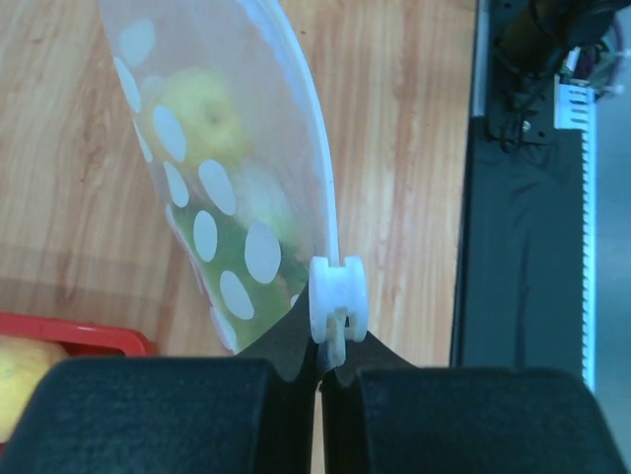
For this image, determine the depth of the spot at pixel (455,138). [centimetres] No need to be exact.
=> 39 centimetres
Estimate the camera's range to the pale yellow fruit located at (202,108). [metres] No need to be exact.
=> 0.17 metres
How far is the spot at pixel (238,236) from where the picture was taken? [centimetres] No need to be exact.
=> 19 centimetres
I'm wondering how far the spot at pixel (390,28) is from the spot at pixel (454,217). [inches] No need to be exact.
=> 8 inches
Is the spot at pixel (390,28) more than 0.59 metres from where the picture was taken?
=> No
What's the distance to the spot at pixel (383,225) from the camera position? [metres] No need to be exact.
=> 0.38 metres
